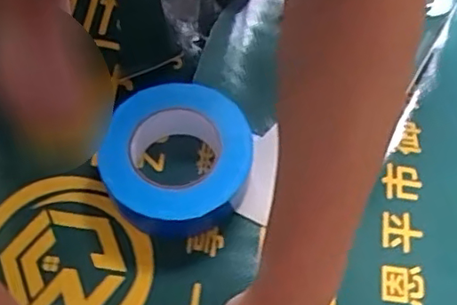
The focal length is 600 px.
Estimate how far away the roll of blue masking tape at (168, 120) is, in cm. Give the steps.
Edge pixels: (96, 154), (253, 153)
True size ≈ 14.2 cm
Apparent size = √((253 - 96)² + (154 - 153)²) = 157 px
Distance = focal length × true size / apparent size = 600 × 14.2 / 157 = 54.3 cm
